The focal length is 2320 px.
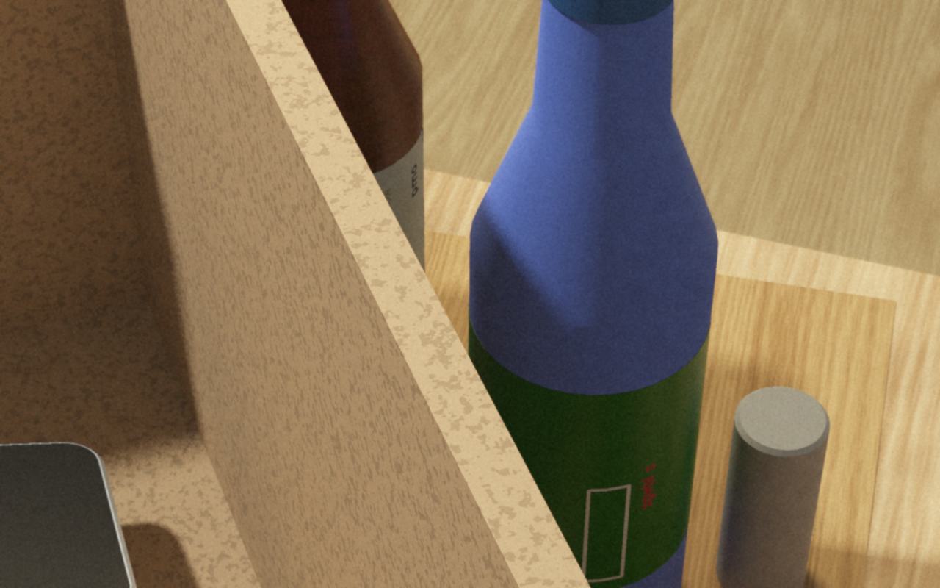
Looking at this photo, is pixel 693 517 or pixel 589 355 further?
pixel 693 517

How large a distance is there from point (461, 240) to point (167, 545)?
0.16m

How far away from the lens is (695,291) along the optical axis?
1.790 ft

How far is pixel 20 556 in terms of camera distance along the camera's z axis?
603 mm

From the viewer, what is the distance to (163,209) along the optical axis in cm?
65.3

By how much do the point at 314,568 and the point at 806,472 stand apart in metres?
0.14

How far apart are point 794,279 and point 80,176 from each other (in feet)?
0.76

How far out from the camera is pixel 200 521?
671 millimetres

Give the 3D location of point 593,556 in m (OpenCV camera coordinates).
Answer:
(0.032, 0.067, 0.596)

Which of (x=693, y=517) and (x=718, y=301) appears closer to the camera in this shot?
(x=693, y=517)

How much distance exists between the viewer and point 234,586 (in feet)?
2.15

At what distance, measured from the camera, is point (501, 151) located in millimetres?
1831

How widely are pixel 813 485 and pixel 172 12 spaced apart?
21.2cm

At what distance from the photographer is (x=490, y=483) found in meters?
0.40

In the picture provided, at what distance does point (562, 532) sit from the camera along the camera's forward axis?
1.935 feet

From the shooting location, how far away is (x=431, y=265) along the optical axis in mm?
753

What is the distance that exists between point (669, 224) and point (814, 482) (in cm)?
12.0

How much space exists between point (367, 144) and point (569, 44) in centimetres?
13.1

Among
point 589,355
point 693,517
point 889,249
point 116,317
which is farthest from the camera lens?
point 889,249

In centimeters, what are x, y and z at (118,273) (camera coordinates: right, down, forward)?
(-11.0, -0.6, 72.5)

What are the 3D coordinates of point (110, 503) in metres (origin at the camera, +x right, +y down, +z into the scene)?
(-0.097, 0.057, 0.629)

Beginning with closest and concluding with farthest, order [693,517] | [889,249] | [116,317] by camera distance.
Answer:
1. [693,517]
2. [116,317]
3. [889,249]

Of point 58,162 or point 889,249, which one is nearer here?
point 58,162
